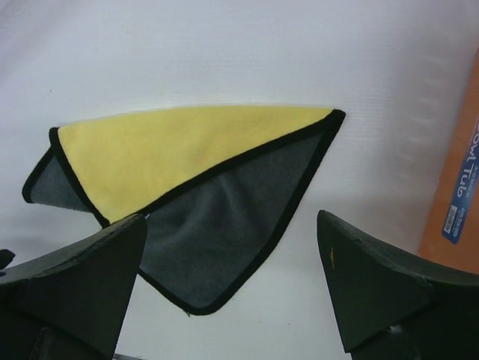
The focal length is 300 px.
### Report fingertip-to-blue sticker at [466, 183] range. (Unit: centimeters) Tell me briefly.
Around 15.7 cm to the blue sticker at [466, 183].

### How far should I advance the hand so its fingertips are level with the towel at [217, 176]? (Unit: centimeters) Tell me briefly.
Approximately 11.7 cm.

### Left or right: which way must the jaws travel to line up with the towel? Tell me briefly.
From what I can see, left.

